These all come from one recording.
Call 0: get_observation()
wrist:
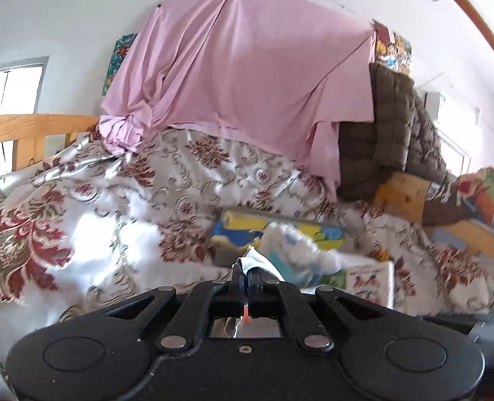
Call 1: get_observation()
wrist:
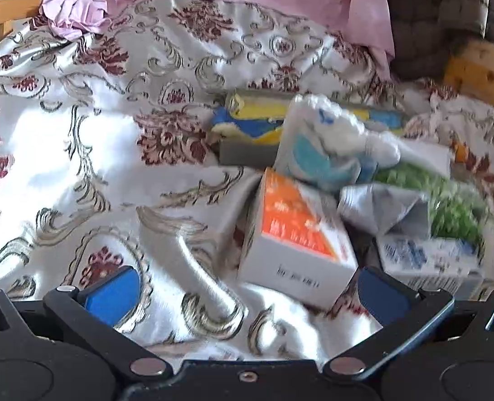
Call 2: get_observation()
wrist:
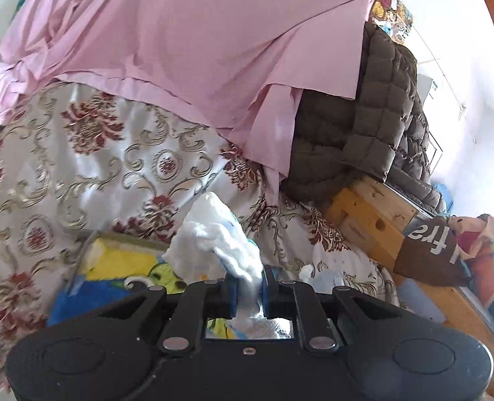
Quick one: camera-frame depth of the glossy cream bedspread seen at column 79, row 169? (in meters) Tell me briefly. Roughly 0.374 m.
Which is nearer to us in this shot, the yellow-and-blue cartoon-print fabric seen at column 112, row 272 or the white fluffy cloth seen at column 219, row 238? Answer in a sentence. The white fluffy cloth is the nearer one.
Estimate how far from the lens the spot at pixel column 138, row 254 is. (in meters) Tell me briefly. About 0.377 m from the camera.
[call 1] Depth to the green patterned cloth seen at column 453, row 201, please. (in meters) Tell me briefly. Roughly 0.321 m.
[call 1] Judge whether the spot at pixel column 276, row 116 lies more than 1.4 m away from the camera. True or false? False
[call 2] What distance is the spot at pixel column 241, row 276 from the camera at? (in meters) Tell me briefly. Approximately 0.116 m.
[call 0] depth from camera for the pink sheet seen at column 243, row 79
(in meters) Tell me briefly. Close to 1.092 m.
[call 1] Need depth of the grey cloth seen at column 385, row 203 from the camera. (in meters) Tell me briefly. Close to 0.267 m.
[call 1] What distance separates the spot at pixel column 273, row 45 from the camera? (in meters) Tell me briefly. 0.704 m, roughly.
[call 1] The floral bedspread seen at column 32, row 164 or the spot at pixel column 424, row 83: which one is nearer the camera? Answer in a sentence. The floral bedspread seen at column 32, row 164 is closer.
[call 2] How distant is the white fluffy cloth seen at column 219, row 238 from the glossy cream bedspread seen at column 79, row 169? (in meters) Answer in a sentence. I get 0.392 m.
